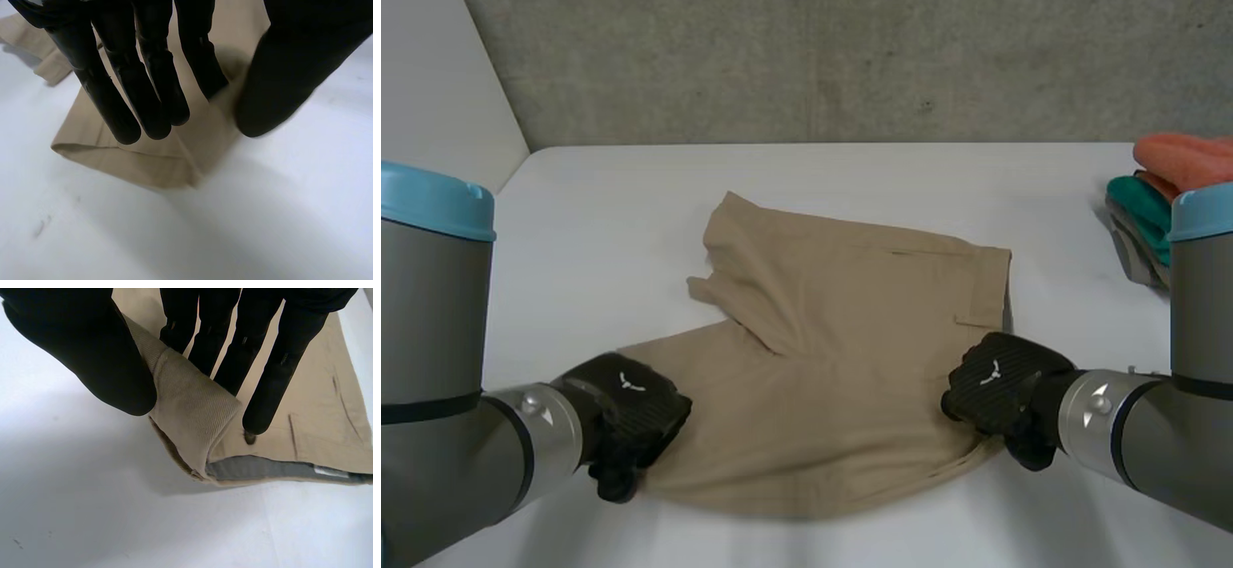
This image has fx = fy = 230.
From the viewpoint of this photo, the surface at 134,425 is 19 centimeters away.
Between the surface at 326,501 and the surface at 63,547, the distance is 28 centimeters.
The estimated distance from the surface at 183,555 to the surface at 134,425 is 11 centimeters.
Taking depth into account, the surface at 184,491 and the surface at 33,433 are 12 centimeters apart.
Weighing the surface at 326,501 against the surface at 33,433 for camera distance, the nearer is the surface at 33,433.
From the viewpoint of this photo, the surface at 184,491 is 19 centimeters away.
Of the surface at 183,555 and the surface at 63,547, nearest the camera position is the surface at 63,547.
